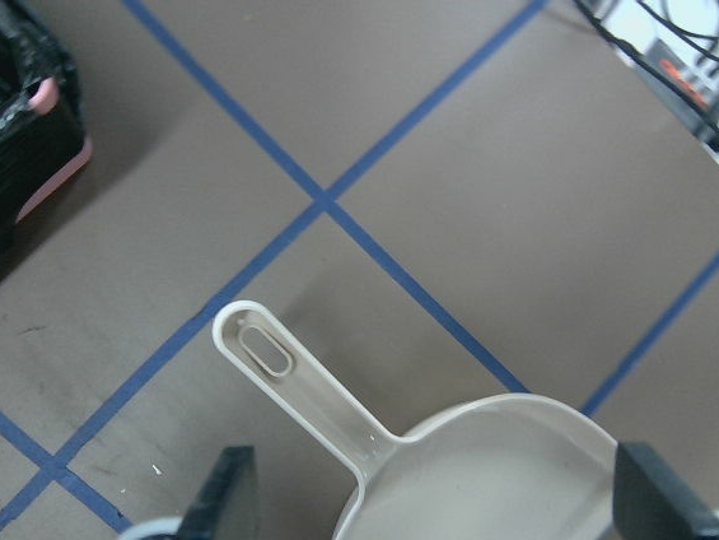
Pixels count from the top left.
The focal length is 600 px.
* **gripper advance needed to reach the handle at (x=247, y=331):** 22.9 cm
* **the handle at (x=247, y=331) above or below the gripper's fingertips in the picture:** above
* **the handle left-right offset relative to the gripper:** left: 11.1 cm
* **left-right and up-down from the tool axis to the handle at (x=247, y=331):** left: 11.1 cm, down: 2.8 cm
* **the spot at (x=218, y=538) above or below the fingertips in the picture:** below
